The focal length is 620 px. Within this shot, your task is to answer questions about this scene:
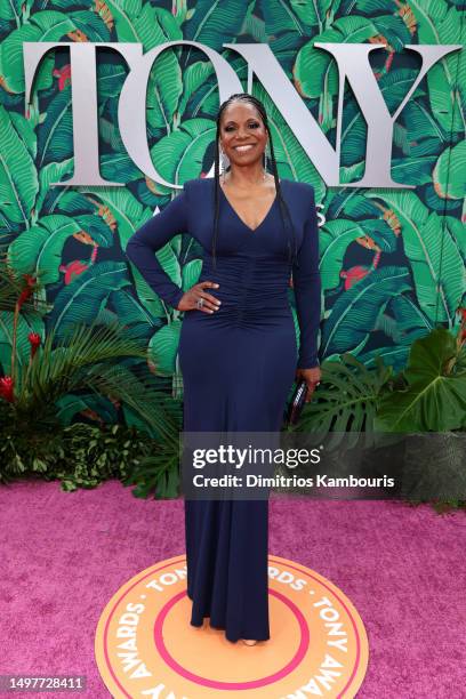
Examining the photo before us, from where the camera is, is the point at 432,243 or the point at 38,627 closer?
the point at 38,627

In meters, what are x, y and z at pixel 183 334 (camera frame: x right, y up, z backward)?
(-0.16, 0.05, -2.03)

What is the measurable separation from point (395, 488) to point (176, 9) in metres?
2.67

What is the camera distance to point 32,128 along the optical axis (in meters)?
3.20

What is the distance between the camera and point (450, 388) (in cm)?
284

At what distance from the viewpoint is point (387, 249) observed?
3.37 metres

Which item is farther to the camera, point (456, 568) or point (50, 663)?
point (456, 568)

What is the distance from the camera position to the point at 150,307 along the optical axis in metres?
3.46

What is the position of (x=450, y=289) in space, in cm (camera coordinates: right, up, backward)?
(121, 33, -344)

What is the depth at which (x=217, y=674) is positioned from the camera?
6.67 ft

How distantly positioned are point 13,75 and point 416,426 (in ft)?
8.67

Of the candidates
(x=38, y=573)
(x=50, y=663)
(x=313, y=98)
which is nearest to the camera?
(x=50, y=663)

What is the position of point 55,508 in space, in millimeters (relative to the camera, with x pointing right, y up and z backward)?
(-889, -797, -3086)

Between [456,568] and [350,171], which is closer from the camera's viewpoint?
[456,568]

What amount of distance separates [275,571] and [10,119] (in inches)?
102

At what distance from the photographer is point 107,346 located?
329cm

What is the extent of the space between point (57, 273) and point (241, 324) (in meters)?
1.82

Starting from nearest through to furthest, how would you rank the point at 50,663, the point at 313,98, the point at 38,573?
the point at 50,663
the point at 38,573
the point at 313,98

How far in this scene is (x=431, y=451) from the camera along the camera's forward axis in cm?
302

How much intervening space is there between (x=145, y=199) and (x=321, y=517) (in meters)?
1.88

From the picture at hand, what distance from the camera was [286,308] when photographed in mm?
1996

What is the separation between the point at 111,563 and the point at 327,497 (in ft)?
3.93

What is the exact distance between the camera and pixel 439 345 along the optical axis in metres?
2.87
